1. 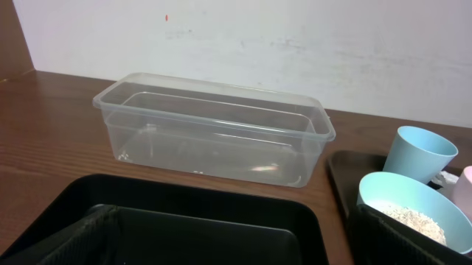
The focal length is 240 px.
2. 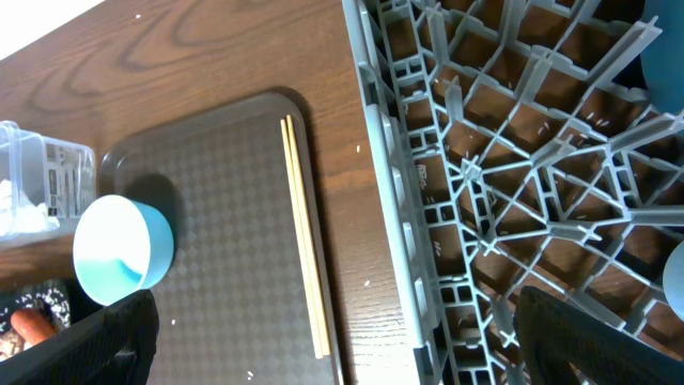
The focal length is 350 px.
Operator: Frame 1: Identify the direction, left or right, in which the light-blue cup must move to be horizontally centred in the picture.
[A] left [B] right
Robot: A
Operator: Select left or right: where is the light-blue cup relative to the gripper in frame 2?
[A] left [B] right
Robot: A
